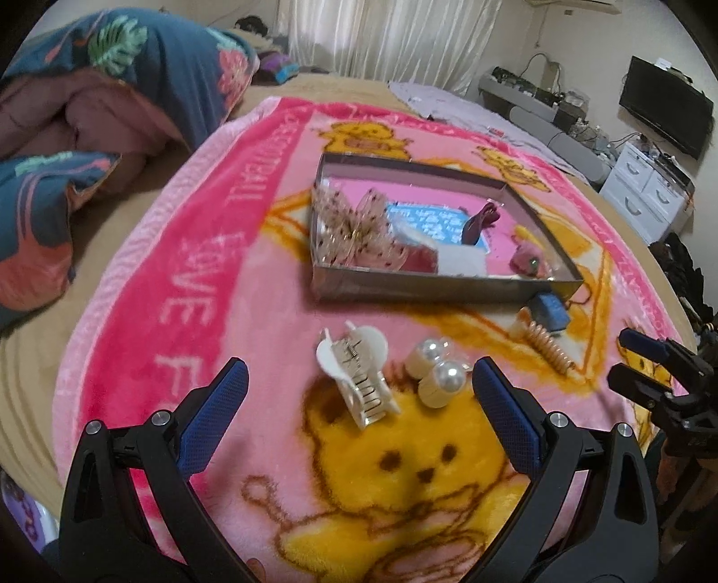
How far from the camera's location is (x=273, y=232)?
0.28m

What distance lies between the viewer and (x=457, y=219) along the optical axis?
0.33 meters

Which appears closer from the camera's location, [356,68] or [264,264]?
[264,264]

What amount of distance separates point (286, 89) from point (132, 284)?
1.04 meters

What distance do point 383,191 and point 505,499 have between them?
0.37 meters

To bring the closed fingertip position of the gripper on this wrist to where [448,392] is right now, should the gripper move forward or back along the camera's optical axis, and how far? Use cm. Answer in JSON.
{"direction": "forward", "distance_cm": 2.6}

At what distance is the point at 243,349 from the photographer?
182 mm

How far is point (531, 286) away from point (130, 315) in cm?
36.6

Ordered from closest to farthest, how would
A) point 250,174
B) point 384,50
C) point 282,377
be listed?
point 282,377
point 250,174
point 384,50

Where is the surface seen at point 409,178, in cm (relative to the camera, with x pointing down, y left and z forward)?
(-15.8, -7.5, 38.1)

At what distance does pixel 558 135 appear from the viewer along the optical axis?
4.686 ft

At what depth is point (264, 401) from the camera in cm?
16.0

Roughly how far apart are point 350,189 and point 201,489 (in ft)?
1.17

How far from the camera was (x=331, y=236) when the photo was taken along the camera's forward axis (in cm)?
23.5

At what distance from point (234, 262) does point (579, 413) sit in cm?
34.8

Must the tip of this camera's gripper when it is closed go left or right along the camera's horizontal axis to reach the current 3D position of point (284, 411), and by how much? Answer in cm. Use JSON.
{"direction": "left", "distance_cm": 4.6}

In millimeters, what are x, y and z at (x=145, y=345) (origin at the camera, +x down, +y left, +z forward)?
(47, 167, 166)

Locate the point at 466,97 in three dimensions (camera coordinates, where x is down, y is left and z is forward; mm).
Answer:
(-2049, -1175, 2315)

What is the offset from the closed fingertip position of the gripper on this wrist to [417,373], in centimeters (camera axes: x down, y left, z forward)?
(2.4, -4.0, 4.6)

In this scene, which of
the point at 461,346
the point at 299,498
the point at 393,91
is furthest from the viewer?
the point at 393,91

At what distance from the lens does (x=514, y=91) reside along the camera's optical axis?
1.77 m

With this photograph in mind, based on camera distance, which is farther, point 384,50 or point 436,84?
point 436,84

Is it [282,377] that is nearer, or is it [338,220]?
[282,377]

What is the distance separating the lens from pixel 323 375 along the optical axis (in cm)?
17.9

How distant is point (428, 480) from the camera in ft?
0.44

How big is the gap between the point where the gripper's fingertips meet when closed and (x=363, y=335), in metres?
0.03

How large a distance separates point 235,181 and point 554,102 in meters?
2.72
